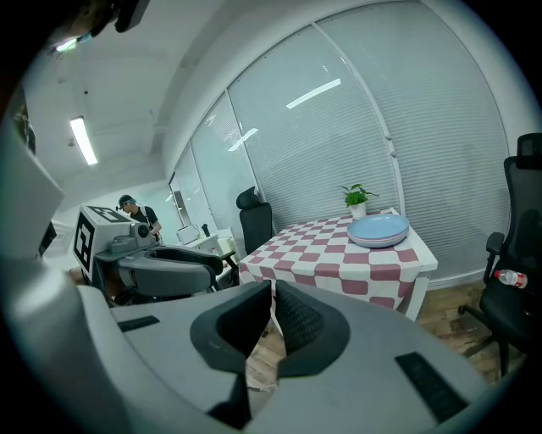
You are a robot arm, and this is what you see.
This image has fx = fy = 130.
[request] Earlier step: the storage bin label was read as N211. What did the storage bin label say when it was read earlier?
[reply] The storage bin label said N211.
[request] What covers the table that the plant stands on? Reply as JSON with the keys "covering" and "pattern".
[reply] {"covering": "tablecloth", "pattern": "checked"}
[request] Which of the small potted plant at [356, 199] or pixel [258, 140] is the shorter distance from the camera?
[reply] the small potted plant at [356, 199]
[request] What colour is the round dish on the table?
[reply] Light blue
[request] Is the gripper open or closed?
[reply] The gripper is partly open, with a gap between its two fingers.
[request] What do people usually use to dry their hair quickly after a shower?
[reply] A hair dryer
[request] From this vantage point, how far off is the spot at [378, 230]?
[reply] 46.0 centimeters
